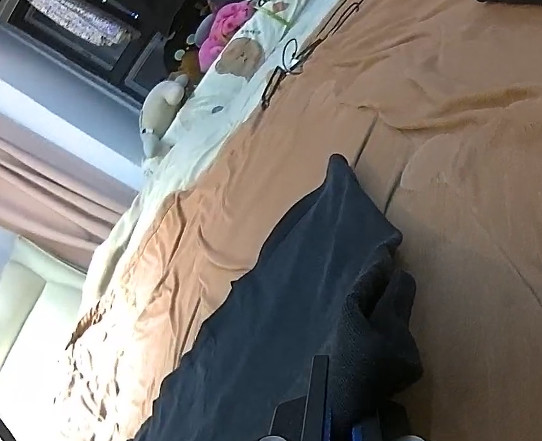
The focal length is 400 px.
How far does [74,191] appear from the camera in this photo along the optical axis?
6.204 ft

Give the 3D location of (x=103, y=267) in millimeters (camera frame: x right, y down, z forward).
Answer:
(-603, 150, 1402)

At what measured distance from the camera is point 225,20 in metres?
1.713

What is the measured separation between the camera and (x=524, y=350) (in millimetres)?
134

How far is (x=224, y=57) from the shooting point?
169.0 cm

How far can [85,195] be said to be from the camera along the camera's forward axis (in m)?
1.908

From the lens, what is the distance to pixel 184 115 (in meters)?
1.752

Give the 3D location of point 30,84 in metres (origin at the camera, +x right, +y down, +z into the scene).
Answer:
(-1.236, -0.707, 1.772)

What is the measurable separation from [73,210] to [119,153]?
1.248 ft

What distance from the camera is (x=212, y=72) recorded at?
1730 mm

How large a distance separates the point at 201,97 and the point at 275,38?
0.398 m

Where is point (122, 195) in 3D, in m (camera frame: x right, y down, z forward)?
(-0.738, -0.137, 1.977)

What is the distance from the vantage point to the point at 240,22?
1675mm

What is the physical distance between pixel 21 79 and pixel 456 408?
7.363 ft

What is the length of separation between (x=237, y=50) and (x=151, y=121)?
0.484 meters

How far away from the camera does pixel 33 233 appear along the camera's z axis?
1951 millimetres
